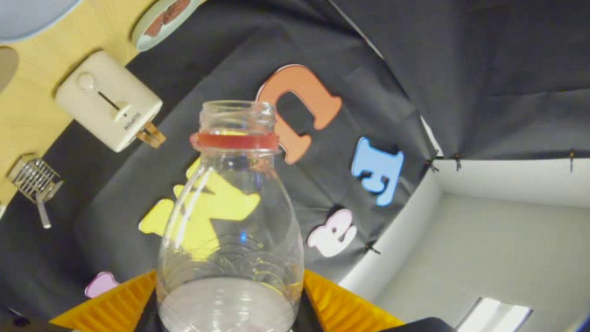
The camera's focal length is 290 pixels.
Operator: What distance is there between the surface at (x=277, y=312) and the bottle at (x=229, y=253)? I need it in centimeters. Number only.
Robot: 3.3
Operator: Pick the nearer of the surface at (x=299, y=28) and the bottle at (x=229, y=253).
Robot: bottle at (x=229, y=253)
Operator: What is the depth value of the surface at (x=256, y=319)? I need it in centimeters. Number only.
Robot: 9.1
Operator: Could you figure out which of the surface at (x=91, y=293) and the surface at (x=280, y=265) is farther away?
Robot: surface at (x=91, y=293)
Operator: Camera distance of the surface at (x=446, y=112)? I need it in centimeters. Number only.
Robot: 118.2
Operator: In three-dimensional space, how far apart are the surface at (x=280, y=265) and the surface at (x=91, y=293)? I need it in centimeters. Number only.
Robot: 102.8
Operator: Would you say the surface at (x=256, y=218) lies more than 6 centimeters from where the camera is? (Y/N)
Robot: Y
Operator: How far is the surface at (x=277, y=312) from where the picture was taken? I need it in centimeters. Number only.
Robot: 9.4
